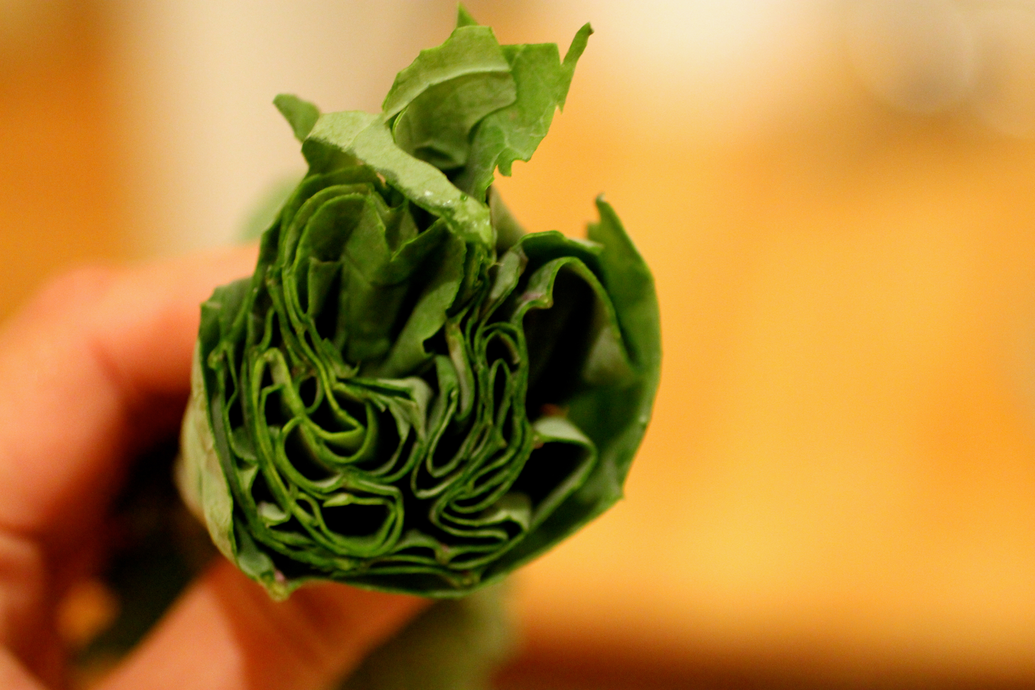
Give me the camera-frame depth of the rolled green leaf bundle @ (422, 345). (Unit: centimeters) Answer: around 11.3 centimeters
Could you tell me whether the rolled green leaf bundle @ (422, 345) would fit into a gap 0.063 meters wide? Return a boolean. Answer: true
